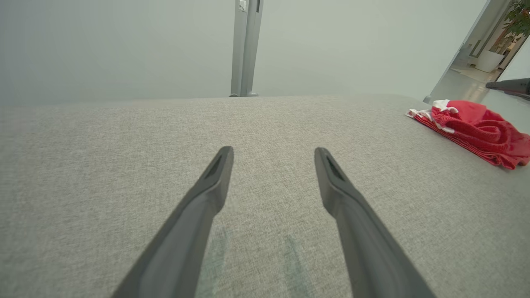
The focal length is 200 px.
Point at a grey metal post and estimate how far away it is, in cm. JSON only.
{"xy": [243, 75], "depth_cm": 62.5}
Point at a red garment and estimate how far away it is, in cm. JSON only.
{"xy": [472, 125], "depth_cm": 29.3}
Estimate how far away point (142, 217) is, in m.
0.138
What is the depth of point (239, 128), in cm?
24.5
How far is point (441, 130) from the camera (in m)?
0.330
